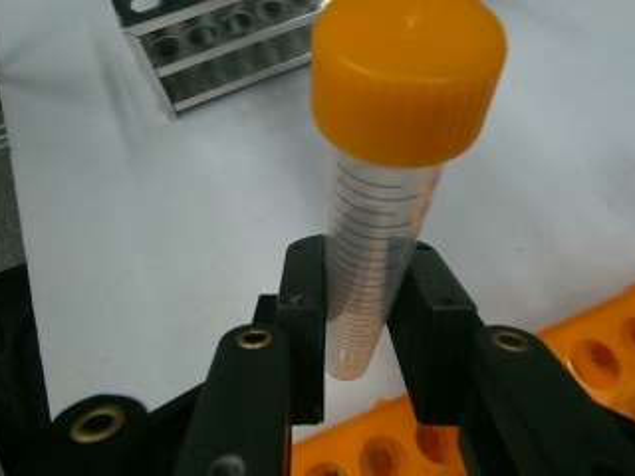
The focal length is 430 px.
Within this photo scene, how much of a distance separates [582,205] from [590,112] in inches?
2.88

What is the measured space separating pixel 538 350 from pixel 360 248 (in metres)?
0.031

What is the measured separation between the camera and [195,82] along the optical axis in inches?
11.06

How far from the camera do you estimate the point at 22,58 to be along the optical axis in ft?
1.054

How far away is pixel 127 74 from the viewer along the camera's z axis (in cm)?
31.0

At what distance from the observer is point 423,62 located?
0.124ft

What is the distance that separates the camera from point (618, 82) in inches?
11.33

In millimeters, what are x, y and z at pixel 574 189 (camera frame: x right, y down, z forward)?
(151, -29, 253)

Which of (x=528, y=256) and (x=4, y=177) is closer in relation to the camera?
(x=528, y=256)

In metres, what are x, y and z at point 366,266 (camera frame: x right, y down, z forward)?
(0.008, 0.005, 0.075)

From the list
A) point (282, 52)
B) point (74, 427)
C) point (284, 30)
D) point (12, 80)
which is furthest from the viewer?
point (12, 80)

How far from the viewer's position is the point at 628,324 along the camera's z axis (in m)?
0.172

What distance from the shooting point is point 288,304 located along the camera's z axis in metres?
0.074

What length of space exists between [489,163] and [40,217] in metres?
0.277

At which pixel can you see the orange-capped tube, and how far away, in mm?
(389, 199), 59 mm

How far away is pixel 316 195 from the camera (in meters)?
0.260

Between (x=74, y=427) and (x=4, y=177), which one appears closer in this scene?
(x=74, y=427)

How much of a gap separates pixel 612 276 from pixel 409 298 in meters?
0.199
